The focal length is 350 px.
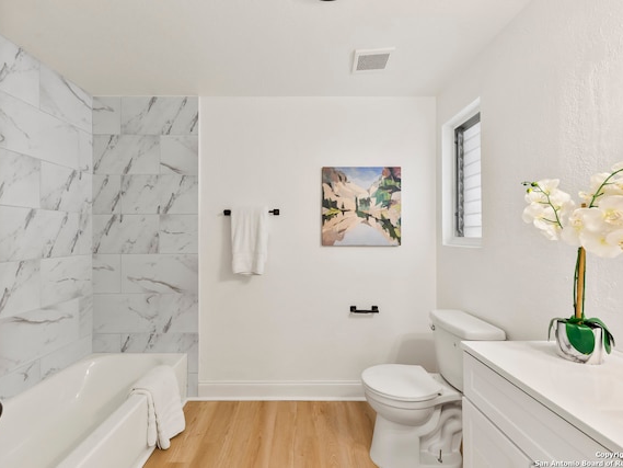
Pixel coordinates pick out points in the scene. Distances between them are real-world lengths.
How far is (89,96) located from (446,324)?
289 centimetres

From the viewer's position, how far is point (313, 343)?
2628mm

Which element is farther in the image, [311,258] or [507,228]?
[311,258]

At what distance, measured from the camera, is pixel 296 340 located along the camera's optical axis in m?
2.63

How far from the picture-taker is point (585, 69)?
4.35 ft

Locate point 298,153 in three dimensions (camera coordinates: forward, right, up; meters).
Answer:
(2.63, -0.10, 0.61)

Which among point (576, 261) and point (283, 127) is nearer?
point (576, 261)

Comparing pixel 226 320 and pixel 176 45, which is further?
pixel 226 320

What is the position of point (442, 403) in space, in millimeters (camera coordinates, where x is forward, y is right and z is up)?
(1857, 695, -901)

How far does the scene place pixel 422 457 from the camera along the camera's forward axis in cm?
186

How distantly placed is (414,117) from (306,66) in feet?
3.16

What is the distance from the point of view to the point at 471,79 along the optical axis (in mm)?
2132

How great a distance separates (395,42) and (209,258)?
1889 millimetres

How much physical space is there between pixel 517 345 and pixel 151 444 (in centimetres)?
191

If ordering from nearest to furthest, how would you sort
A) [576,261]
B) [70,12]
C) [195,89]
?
[576,261]
[70,12]
[195,89]

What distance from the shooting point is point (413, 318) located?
2.64 meters

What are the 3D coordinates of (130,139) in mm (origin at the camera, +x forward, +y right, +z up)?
(2578, -1365, 710)

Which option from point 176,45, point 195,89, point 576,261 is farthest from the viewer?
point 195,89

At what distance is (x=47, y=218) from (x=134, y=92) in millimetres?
1080

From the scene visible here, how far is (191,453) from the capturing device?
1.96 metres

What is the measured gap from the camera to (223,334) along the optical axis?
2607 millimetres

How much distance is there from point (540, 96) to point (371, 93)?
125 centimetres

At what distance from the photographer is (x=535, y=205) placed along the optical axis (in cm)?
122
